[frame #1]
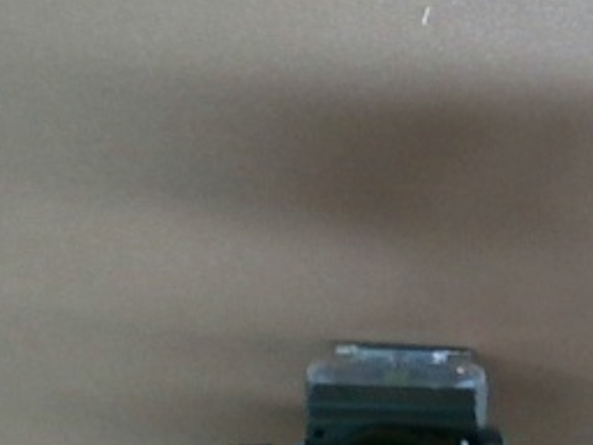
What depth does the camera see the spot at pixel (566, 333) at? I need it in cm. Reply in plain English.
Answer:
Roughly 19.1 centimetres.
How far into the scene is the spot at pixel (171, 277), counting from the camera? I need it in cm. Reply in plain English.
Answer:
It's about 21.0 centimetres away.
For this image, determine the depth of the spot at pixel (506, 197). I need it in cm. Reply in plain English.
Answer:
Around 18.8 centimetres.
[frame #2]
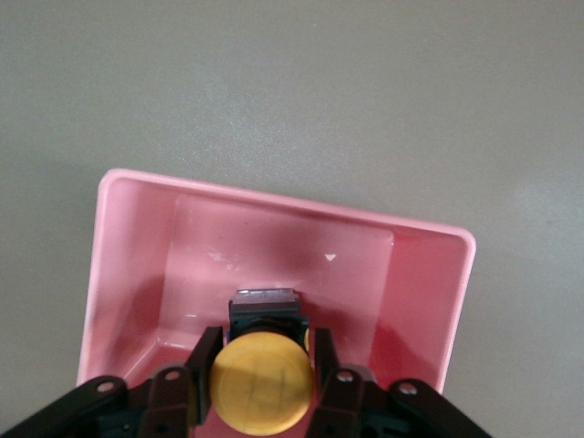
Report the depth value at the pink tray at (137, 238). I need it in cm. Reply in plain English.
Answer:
The depth is 15.7 centimetres.
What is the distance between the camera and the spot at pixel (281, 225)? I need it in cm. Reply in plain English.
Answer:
It's about 20.3 centimetres away.
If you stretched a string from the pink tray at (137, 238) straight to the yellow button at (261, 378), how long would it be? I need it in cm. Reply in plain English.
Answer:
Close to 8.2 centimetres.
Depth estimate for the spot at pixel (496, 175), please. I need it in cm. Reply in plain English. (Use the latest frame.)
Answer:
Looks like 20.7 centimetres.
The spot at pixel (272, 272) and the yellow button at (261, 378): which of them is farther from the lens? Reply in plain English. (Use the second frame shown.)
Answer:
My answer is the spot at pixel (272, 272).
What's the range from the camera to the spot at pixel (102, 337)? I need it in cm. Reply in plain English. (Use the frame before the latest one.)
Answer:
Looks like 21.7 centimetres.
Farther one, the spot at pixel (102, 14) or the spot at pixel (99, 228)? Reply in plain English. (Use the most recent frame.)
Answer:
The spot at pixel (102, 14) is farther.
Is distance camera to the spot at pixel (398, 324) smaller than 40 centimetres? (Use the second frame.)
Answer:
Yes
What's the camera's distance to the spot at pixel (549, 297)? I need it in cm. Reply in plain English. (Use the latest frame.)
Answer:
About 21.6 centimetres from the camera.
